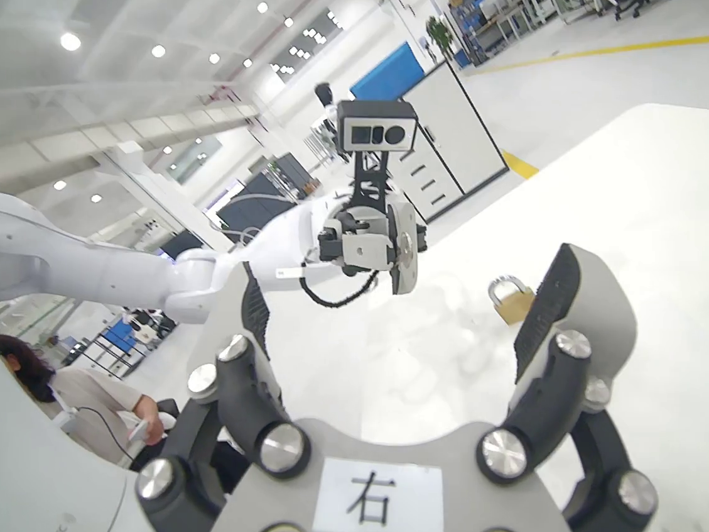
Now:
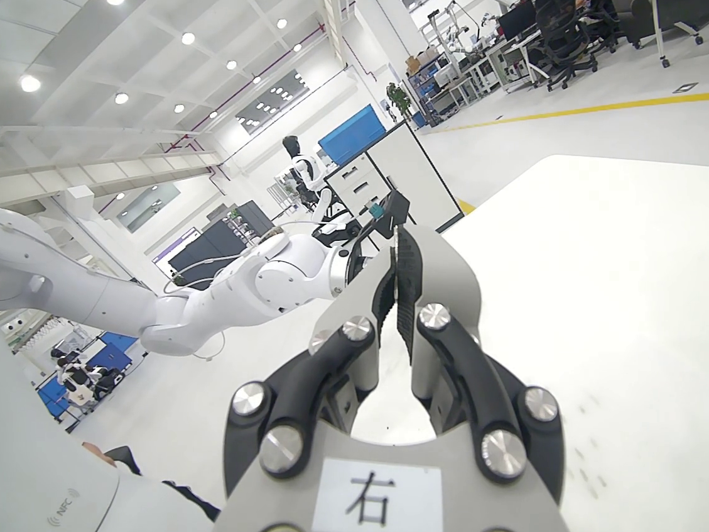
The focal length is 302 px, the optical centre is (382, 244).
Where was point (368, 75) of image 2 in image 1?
[406, 9]
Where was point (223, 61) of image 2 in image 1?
[254, 4]
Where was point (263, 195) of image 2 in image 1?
[300, 146]
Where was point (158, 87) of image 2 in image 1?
[190, 38]
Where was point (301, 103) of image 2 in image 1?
[334, 45]
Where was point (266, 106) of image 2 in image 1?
[299, 51]
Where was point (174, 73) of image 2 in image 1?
[205, 21]
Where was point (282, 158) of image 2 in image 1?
[317, 107]
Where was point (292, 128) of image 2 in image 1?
[326, 74]
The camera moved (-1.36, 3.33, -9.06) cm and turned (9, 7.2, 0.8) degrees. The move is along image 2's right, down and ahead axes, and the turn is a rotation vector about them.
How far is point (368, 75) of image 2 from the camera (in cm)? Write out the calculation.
Match in image 1: (406, 9)
Lens distortion: small
Corrected for the turn = (406, 9) rotated by (-9, -7.2, -0.8) degrees = (365, 78)
Parallax in x = 365 - 368 = -3 px, too small to triangulate
Depth by eye ≈ 629.9 cm
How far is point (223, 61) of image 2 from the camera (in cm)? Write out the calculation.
Match in image 1: (254, 4)
Lens distortion: too large to triangulate
Depth by eye ≈ 524.7 cm
